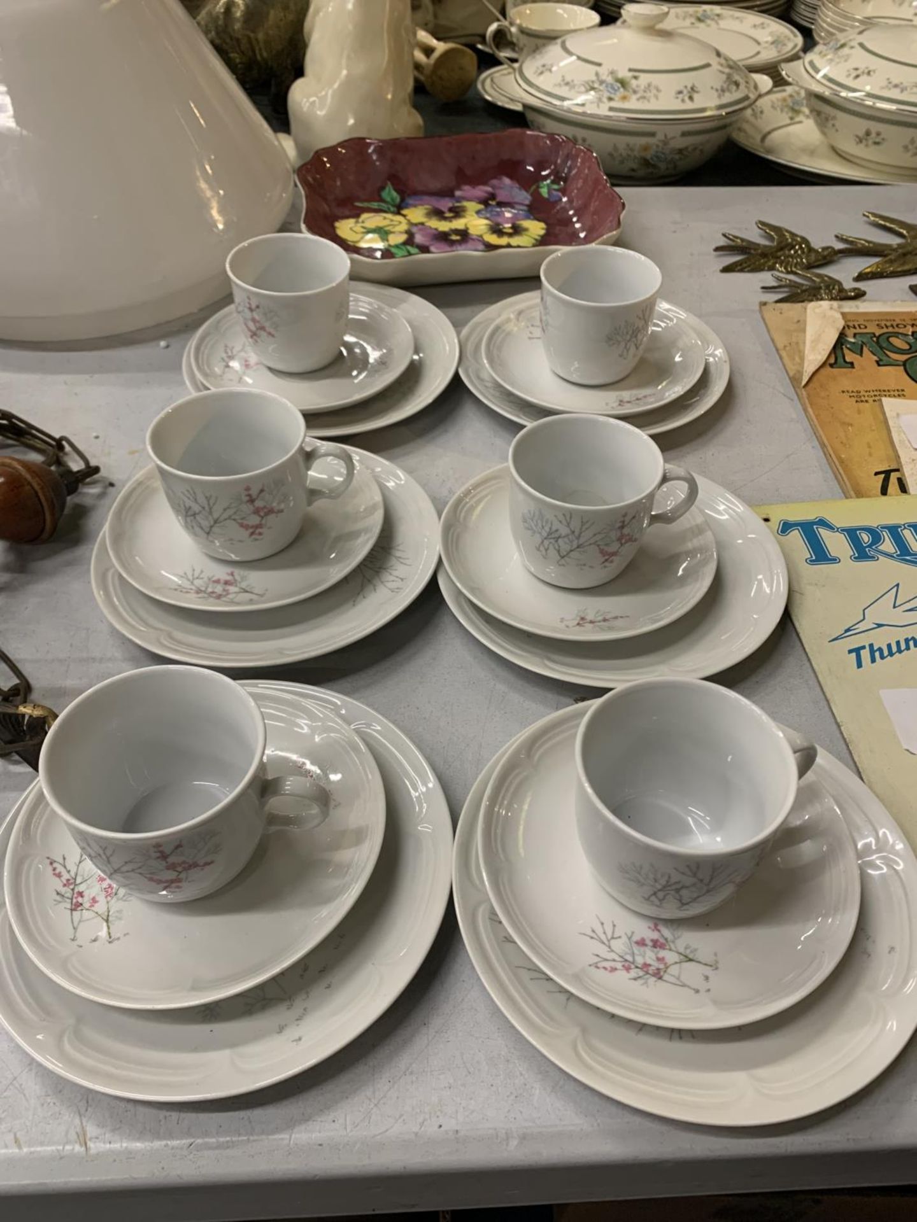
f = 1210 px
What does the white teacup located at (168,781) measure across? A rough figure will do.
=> 11 centimeters.
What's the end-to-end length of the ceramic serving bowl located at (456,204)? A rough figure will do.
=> 22 centimeters.
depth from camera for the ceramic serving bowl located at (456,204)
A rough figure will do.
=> 85 centimeters.
